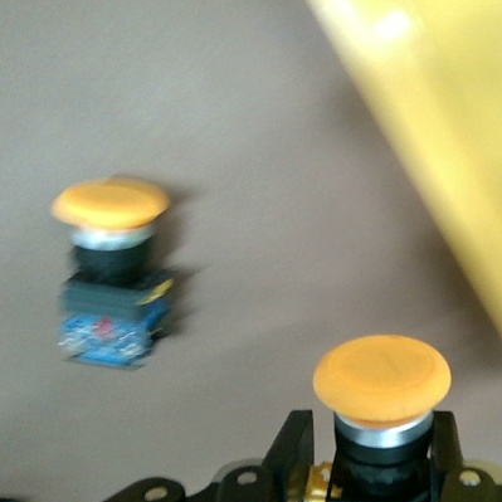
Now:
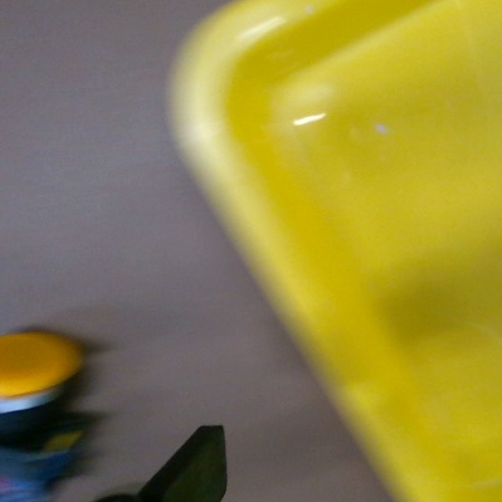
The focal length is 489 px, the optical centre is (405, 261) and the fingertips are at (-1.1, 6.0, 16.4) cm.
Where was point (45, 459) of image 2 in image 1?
[148, 305]
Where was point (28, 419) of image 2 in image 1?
[127, 261]
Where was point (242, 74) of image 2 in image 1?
out of view
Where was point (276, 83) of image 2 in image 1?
out of view
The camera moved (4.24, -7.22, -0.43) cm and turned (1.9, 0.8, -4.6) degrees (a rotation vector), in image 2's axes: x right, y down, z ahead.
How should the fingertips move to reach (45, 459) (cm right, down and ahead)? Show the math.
Same point in image 1: (148, 305)
Lens distortion: small
Corrected for the turn = (148, 305) rotated by (-1.9, -0.8, 4.6) degrees = (135, 300)
Disparity in y = 300 - 459 = -159 px
Pixels from centre = 300 - 261 = 39 px
Depth = (focal length * move down - pixels from centre * move ahead) / disparity = (489 * (-7.22) - 39 * (-0.43)) / (-159) = (-3530.58 - (-16.77)) / (-159) = -3513.81 / (-159) = 22.1 cm
Right of the camera ~ -16.5 cm
Down from the camera ~ 9.1 cm
From the fingertips = (right, down, depth) - fingertips = (-16.5, 9.1, 22.1) - (-1.1, 6.0, 16.4) = (-15.4, 3.1, 5.7) cm
If I closed now, would that point be between the fingertips? no
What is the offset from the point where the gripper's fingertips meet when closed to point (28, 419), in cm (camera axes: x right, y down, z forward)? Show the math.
Same point in image 1: (127, 261)
Lens distortion: small
Corrected for the turn = (127, 261) rotated by (-1.9, -0.8, 4.6) degrees = (118, 255)
Disparity in y = 255 - 419 = -164 px
Pixels from centre = 255 - 261 = -6 px
Depth = (focal length * move down - pixels from centre * move ahead) / disparity = (489 * (-7.22) - (-6) * (-0.43)) / (-164) = (-3530.58 - 2.58) / (-164) = -3533.16 / (-164) = 21.5 cm
Right of the camera ~ -16.8 cm
Down from the camera ~ 7.1 cm
From the fingertips = (right, down, depth) - fingertips = (-16.8, 7.1, 21.5) - (-1.1, 6.0, 16.4) = (-15.7, 1.1, 5.1) cm
If I closed now, would that point be between the fingertips? no
